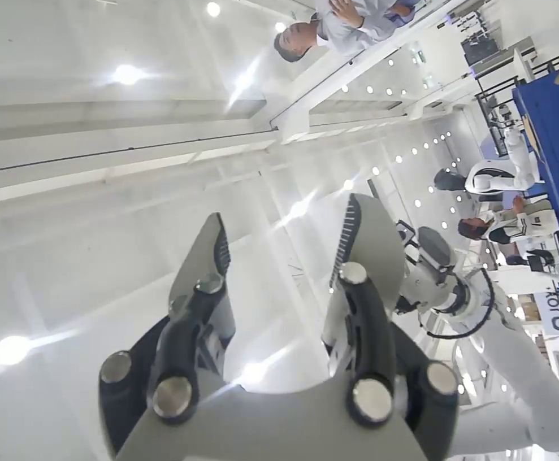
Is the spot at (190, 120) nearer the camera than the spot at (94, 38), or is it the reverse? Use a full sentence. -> Weighing the spot at (190, 120) against the spot at (94, 38) for camera distance, the nearer is the spot at (94, 38).
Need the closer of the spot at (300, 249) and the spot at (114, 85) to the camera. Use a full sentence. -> Looking at the spot at (300, 249) and the spot at (114, 85), what sits nearer the lens is the spot at (114, 85).
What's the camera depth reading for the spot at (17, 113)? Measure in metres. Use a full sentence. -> The z-distance from the camera to the spot at (17, 113) is 2.97m.
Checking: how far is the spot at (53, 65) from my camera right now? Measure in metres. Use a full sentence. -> In camera coordinates, the spot at (53, 65) has a depth of 3.00m.
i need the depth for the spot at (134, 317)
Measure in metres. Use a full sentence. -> From the viewpoint of this photo, the spot at (134, 317) is 3.57m away.
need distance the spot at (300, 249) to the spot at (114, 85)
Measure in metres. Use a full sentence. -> The spot at (114, 85) lies at a distance from the spot at (300, 249) of about 3.80m.
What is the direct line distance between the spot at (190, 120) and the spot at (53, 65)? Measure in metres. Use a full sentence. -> The spot at (53, 65) lies at a distance from the spot at (190, 120) of about 2.02m.
